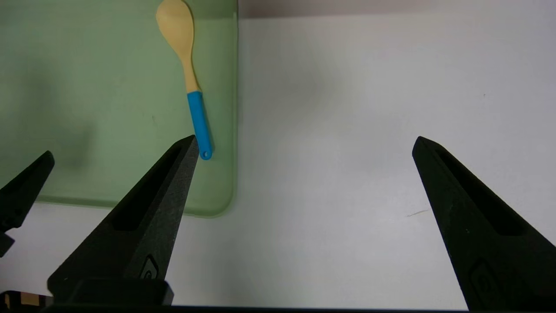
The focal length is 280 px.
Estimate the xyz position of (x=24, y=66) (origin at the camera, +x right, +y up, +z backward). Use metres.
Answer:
(-0.333, 0.119, -0.363)

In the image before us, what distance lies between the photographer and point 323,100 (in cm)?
30.3

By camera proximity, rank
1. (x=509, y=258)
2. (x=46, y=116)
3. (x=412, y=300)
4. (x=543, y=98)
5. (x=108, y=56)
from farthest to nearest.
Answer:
(x=46, y=116) → (x=108, y=56) → (x=412, y=300) → (x=543, y=98) → (x=509, y=258)

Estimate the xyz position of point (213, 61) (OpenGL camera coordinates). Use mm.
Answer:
(-76, 109, -318)

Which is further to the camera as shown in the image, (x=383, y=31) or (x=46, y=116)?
(x=46, y=116)

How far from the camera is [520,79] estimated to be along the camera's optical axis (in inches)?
10.58

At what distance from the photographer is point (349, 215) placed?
309mm

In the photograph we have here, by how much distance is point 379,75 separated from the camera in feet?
0.954

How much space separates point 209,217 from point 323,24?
253 millimetres

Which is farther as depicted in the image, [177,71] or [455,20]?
[177,71]

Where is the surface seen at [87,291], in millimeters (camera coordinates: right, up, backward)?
(-39, -27, -57)

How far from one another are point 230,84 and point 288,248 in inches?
7.80

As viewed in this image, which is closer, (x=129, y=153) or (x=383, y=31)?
(x=383, y=31)

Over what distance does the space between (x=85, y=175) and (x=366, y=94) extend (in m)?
0.362

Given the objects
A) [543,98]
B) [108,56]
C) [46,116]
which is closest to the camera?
[543,98]

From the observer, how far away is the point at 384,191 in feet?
0.986

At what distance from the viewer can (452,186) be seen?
0.087 m

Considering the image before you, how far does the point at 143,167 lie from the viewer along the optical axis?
347mm

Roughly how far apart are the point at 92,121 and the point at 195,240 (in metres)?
0.199

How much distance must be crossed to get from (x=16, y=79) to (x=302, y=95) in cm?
37.8

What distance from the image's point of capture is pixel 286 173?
0.318 metres

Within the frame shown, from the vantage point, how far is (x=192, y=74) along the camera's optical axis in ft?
1.039
